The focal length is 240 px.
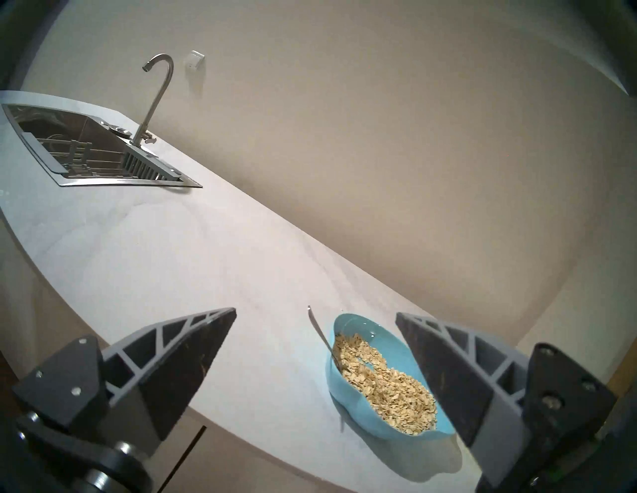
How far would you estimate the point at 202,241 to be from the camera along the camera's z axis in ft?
1.469

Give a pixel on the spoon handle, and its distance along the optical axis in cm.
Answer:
(318, 330), 39.9 cm

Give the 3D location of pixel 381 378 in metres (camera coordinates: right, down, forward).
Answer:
(0.098, 0.201, 0.350)

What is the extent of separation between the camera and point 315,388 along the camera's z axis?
289 millimetres

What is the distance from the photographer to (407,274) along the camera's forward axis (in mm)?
1140

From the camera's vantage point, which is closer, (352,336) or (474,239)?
(352,336)

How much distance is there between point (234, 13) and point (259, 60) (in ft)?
0.927

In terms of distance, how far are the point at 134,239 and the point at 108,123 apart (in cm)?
60.1

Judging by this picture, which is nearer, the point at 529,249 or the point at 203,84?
the point at 203,84

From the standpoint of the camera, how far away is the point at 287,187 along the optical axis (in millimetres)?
1084

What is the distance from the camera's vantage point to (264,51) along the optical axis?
3.080ft

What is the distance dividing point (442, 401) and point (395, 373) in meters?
0.380

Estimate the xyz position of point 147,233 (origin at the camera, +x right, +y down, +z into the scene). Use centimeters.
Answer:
(-27.1, -1.8, 36.1)

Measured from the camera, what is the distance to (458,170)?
1008mm

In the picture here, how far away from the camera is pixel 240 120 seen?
102.4 cm

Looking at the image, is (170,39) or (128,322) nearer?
(128,322)

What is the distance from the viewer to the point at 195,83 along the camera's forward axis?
99.1 cm

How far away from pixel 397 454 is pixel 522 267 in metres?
1.261
